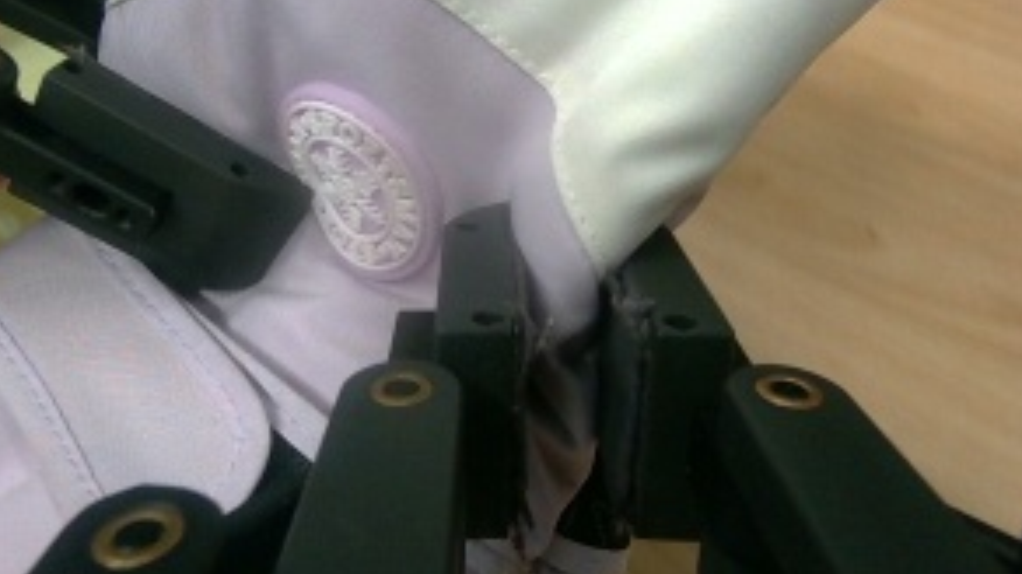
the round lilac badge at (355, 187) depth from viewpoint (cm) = 10.3
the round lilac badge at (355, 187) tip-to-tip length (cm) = 2.9
